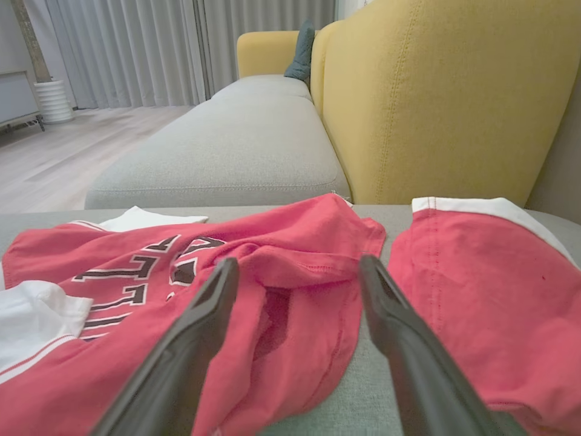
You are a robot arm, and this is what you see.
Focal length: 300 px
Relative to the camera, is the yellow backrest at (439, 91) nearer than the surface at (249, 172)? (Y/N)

Y.

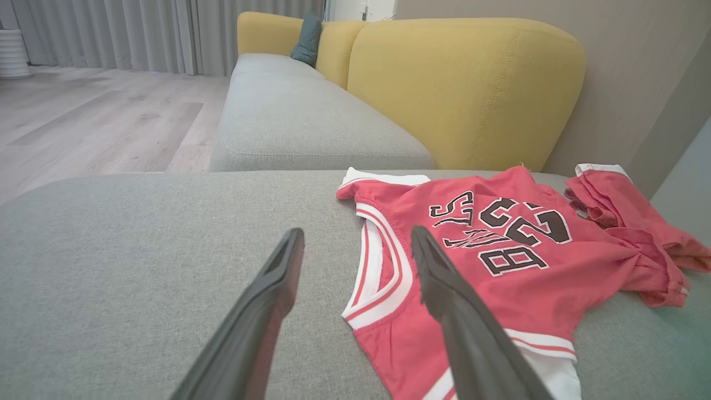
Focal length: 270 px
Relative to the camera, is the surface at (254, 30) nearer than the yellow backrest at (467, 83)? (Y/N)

N.

